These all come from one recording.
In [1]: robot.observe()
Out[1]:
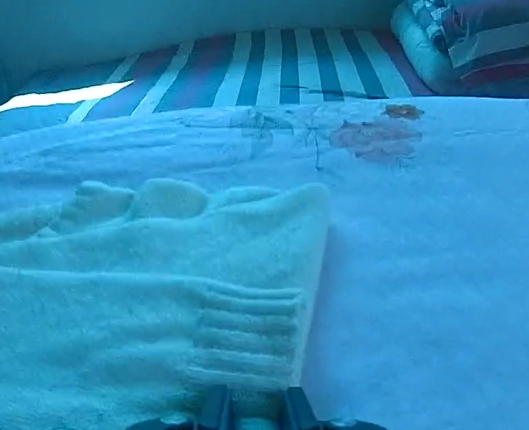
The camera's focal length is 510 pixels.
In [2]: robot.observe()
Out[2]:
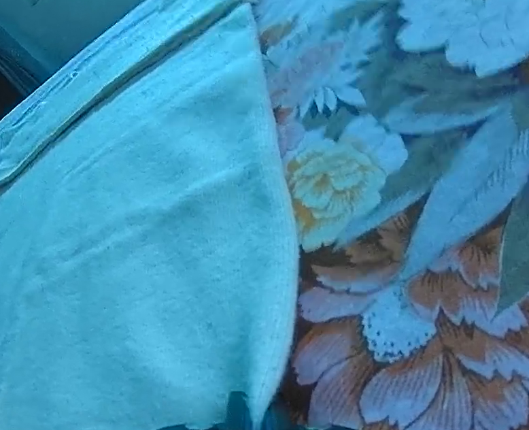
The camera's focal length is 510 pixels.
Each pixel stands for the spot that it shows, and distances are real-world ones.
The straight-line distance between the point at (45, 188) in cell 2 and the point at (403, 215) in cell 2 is 336 mm.
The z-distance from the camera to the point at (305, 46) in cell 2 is 303 mm.
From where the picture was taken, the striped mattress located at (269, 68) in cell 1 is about 1414 mm away.
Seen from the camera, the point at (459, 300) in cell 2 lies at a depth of 147 mm.
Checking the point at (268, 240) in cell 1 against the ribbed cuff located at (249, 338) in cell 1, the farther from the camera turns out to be the point at (268, 240) in cell 1.
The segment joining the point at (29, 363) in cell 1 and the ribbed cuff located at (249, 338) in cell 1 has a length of 85 mm.
